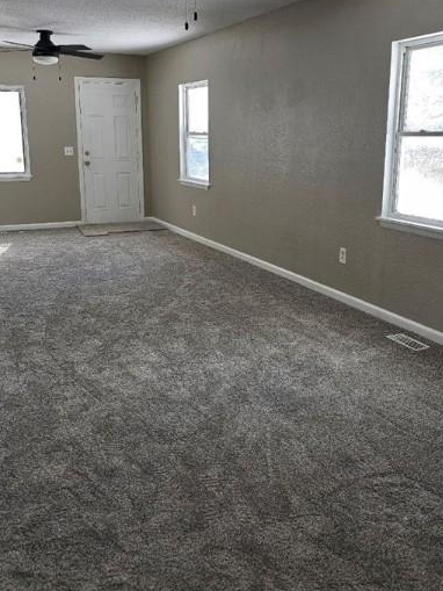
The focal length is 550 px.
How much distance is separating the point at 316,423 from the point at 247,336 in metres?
1.24

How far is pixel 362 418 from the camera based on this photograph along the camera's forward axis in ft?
9.07

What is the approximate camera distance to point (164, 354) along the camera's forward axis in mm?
3575

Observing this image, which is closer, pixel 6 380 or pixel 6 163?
pixel 6 380

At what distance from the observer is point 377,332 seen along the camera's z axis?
3.92 metres

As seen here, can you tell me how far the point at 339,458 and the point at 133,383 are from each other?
126 cm

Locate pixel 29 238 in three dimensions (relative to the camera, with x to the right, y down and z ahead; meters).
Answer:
(-2.53, -0.76, 7.32)

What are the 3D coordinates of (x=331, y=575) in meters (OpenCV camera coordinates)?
(0.35, 0.88, 1.80)

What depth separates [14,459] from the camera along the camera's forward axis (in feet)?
8.11

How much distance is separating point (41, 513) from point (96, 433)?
0.58 m

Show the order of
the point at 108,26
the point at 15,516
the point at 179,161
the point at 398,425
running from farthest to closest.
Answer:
the point at 179,161
the point at 108,26
the point at 398,425
the point at 15,516

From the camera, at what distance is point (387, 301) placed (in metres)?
4.11

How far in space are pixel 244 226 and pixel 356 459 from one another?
389 centimetres

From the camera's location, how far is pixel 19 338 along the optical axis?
3.87 metres

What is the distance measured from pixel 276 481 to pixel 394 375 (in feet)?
4.14

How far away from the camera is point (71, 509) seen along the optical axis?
2141 millimetres

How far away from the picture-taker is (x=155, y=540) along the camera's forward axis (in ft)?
6.45

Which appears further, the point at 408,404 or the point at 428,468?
the point at 408,404

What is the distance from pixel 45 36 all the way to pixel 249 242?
3075mm

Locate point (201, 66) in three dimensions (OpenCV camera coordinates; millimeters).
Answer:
(-244, -2751, 6466)

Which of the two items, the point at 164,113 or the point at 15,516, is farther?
the point at 164,113

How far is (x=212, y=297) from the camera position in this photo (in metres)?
4.77

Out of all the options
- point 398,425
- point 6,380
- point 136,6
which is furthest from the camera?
point 136,6
